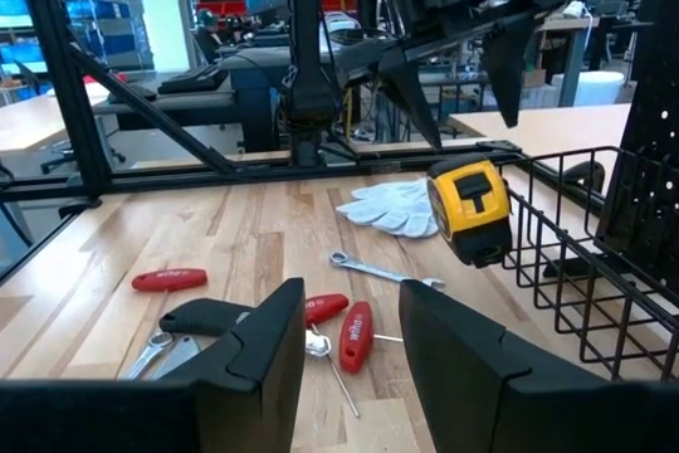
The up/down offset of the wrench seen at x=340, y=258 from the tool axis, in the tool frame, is 136 millimetres down.
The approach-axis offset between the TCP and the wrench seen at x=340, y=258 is 321 millimetres.
